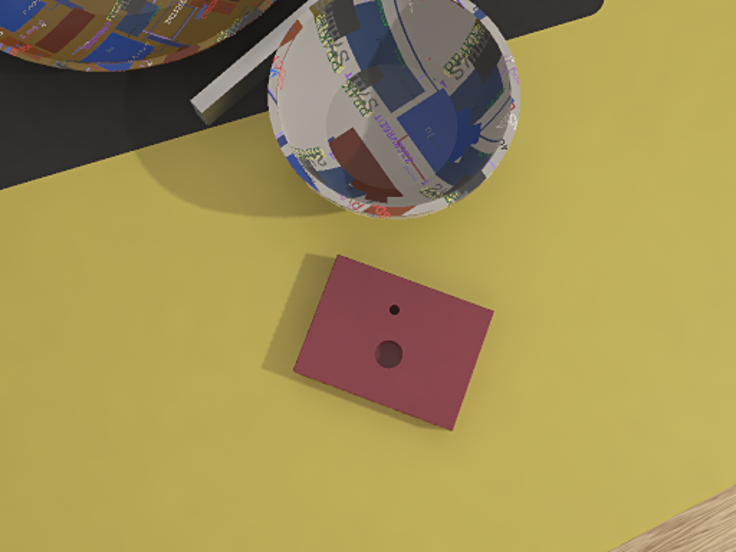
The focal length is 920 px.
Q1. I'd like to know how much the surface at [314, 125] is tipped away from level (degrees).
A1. 50 degrees

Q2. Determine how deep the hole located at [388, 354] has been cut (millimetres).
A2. 8mm

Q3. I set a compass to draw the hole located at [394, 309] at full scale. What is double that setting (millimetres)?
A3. 5mm

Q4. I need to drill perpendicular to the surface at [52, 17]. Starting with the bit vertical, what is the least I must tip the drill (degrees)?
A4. 24 degrees

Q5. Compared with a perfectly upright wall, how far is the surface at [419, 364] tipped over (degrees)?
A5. 90 degrees

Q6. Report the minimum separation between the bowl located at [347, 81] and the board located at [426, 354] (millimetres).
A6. 27mm

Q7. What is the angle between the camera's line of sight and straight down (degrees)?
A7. 11 degrees

